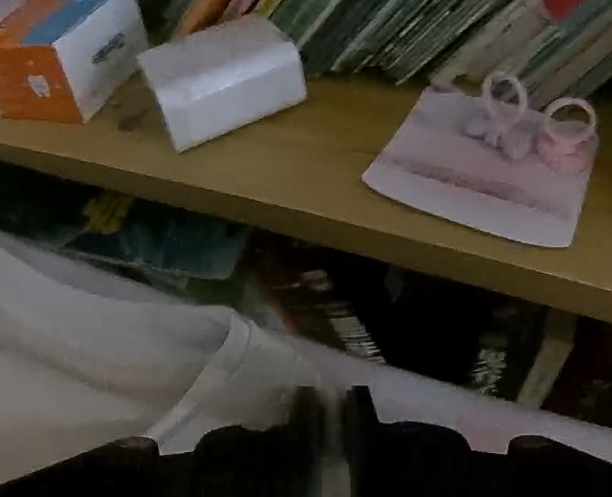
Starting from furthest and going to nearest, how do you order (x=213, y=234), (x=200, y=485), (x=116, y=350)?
(x=213, y=234) → (x=116, y=350) → (x=200, y=485)

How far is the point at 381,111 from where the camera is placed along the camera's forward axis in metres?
0.192

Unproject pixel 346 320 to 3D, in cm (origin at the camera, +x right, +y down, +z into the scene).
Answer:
(2.3, 4.1, 32.2)

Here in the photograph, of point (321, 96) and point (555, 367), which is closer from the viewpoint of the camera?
point (321, 96)

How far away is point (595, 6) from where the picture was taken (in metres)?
0.144

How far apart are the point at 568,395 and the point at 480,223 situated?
0.692 ft

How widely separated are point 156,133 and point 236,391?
10.1 cm

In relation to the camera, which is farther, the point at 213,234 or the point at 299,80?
the point at 213,234

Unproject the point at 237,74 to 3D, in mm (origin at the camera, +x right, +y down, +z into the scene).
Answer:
(-23, -58, 181)

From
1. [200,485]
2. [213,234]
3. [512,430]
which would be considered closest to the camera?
[200,485]

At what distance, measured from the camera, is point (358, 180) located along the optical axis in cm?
17.4

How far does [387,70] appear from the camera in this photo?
195 millimetres

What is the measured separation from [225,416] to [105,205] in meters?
0.205

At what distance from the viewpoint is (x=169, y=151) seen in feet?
0.637

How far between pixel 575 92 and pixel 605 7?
0.108ft

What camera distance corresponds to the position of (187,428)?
0.155 m

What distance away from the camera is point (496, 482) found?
7.1 centimetres

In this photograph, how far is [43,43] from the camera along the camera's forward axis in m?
0.191

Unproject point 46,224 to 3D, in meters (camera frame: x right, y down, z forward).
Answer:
(-0.155, -0.015, 0.314)

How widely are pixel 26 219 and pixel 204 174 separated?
19.0cm

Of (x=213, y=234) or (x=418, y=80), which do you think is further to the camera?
(x=213, y=234)

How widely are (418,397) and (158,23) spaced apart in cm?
19.1

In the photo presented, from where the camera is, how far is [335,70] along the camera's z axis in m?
0.203
